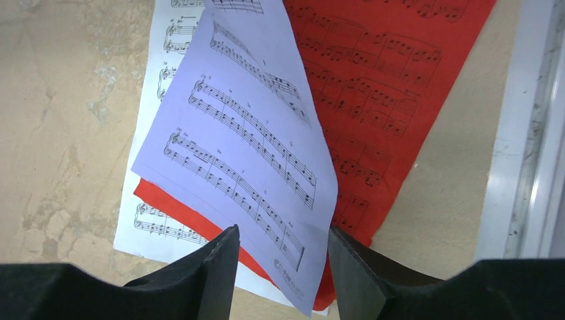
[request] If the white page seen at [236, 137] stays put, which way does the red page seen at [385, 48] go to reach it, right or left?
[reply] left
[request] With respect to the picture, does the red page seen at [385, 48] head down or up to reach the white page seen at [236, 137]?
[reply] down
